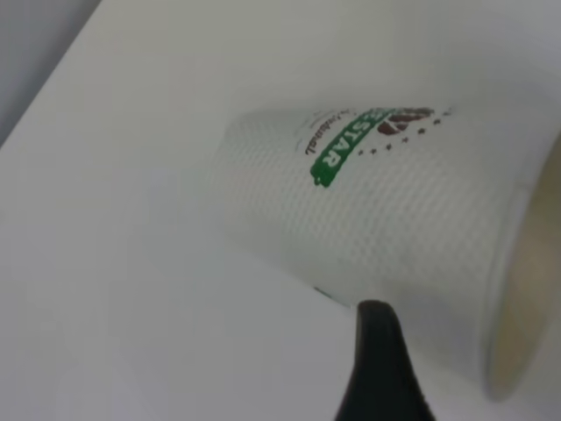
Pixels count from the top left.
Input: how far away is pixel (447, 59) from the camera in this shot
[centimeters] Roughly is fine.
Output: 24 centimeters
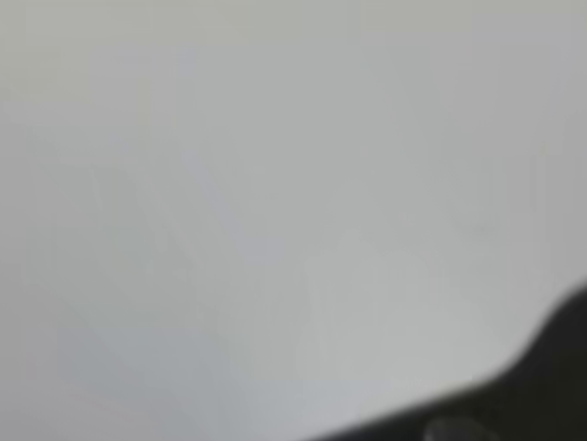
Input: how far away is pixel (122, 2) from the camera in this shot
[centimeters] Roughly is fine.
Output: 52 centimeters
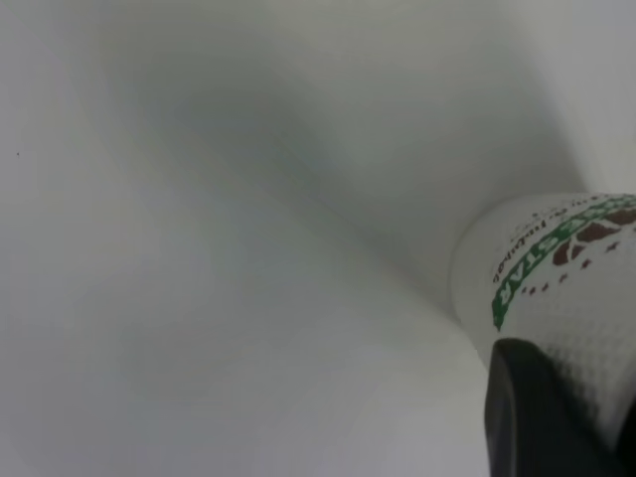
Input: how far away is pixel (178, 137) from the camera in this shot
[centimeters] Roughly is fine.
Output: 21 centimeters
